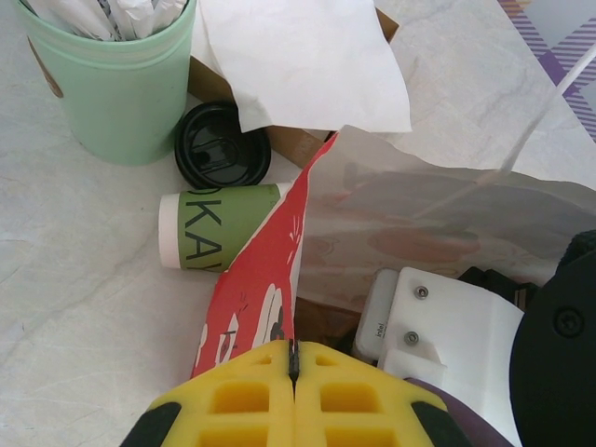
deeper of point column 223, row 209 and point column 103, row 47: Point column 223, row 209.
point column 589, row 305 distance to camera: 7.7 centimeters.
estimated 3D distance, point column 223, row 209 to point column 200, row 215: 1.8 centimeters.
